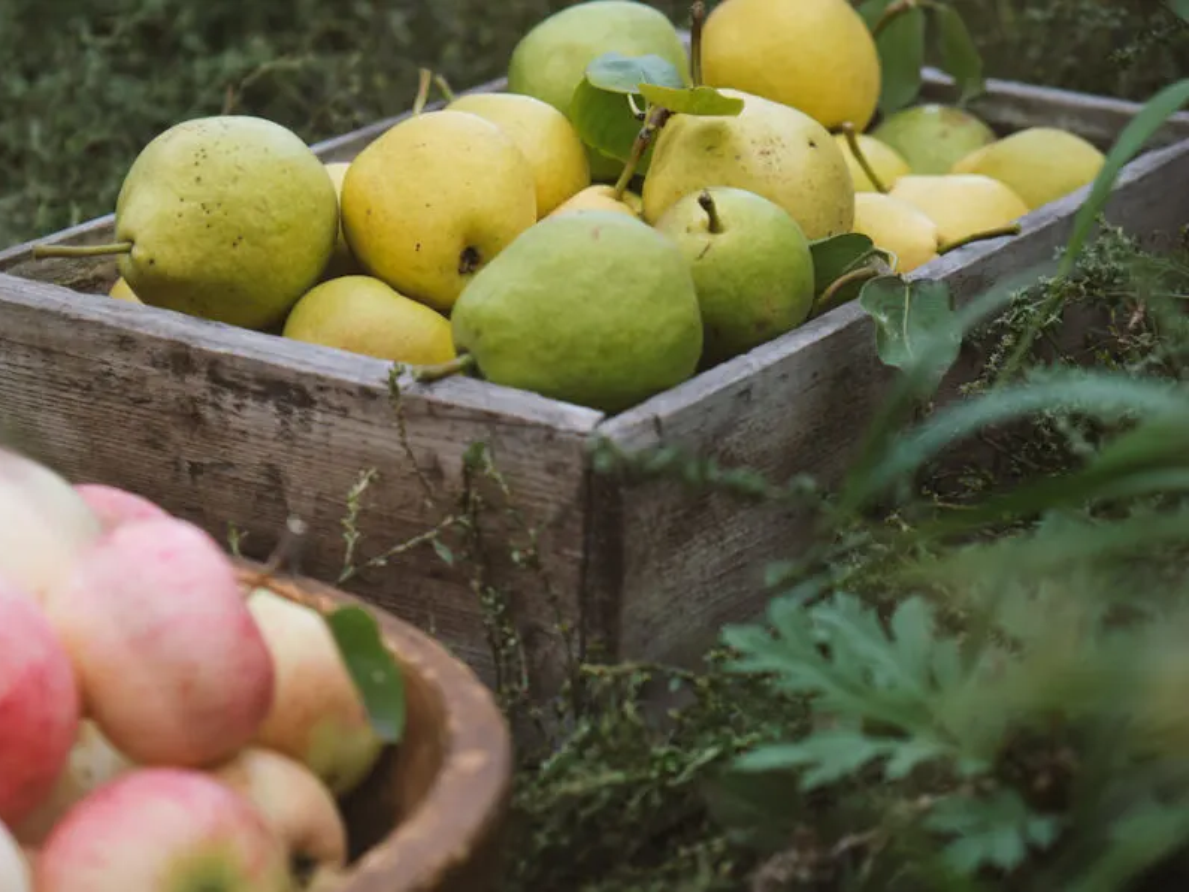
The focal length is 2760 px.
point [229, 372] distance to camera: 898 mm
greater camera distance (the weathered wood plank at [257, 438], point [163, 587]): the weathered wood plank at [257, 438]
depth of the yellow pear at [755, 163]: 989 mm
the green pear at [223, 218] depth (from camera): 939 mm
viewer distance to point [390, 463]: 874 mm
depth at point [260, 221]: 943 mm
